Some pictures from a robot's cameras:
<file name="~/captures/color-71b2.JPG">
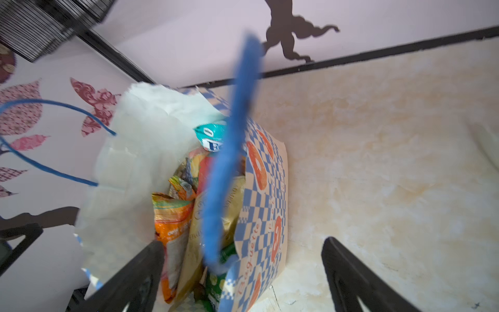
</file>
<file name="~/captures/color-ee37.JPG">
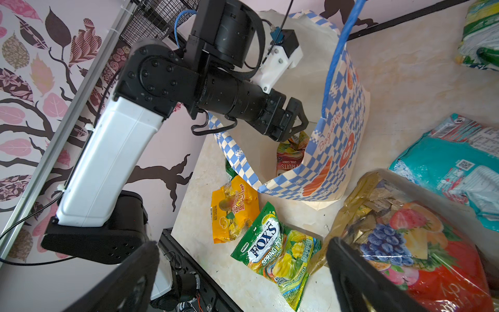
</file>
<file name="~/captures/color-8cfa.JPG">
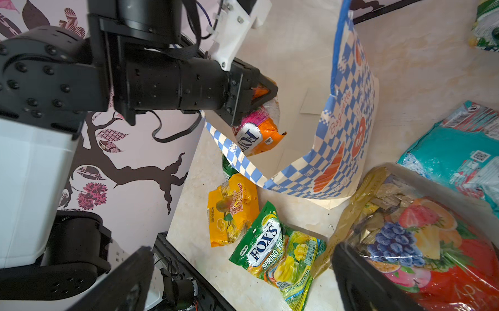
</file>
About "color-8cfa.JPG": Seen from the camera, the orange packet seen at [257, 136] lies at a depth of 28 centimeters.
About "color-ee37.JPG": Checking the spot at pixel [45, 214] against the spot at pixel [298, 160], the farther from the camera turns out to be the spot at pixel [45, 214].
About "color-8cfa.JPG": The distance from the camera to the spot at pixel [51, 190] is 19 centimeters.
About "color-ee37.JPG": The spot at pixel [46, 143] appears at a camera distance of 51 centimeters.
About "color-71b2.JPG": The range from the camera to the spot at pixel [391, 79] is 36 centimeters.
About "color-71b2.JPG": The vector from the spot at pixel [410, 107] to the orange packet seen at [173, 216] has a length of 45 centimeters.
